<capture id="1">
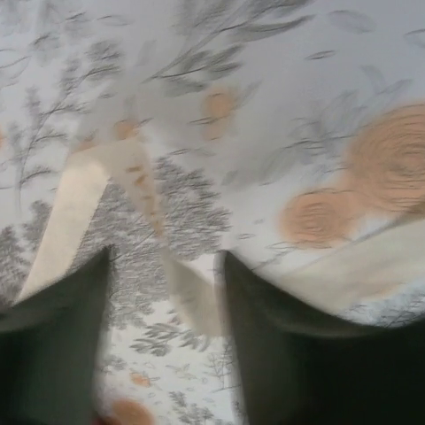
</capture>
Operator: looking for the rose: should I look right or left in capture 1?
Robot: Right.
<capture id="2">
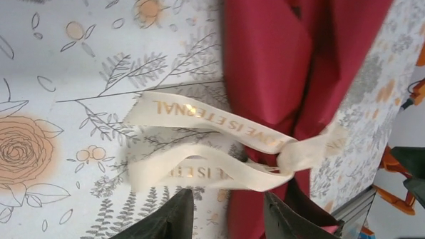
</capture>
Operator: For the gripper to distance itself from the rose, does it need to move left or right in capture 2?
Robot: Right.
